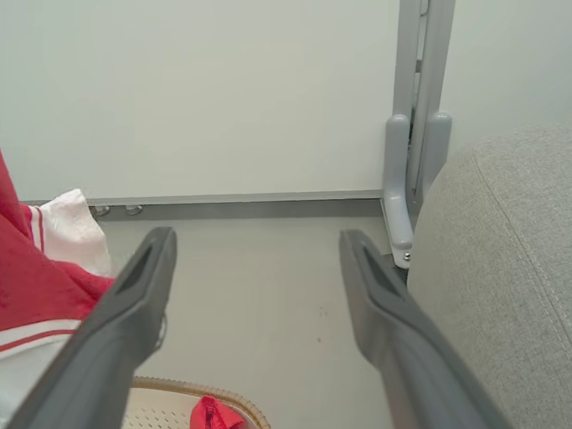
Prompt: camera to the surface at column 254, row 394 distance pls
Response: 59.1 cm

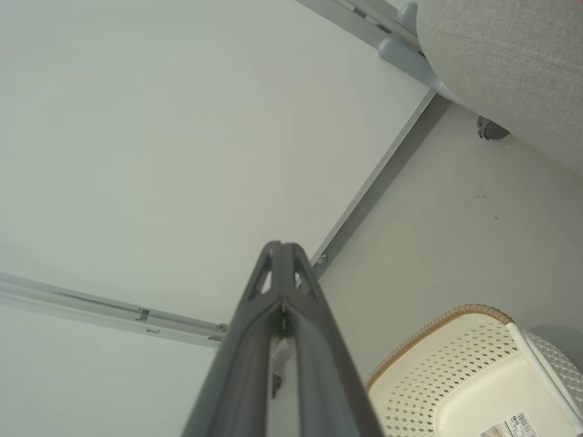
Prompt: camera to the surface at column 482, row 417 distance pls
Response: 48.8 cm

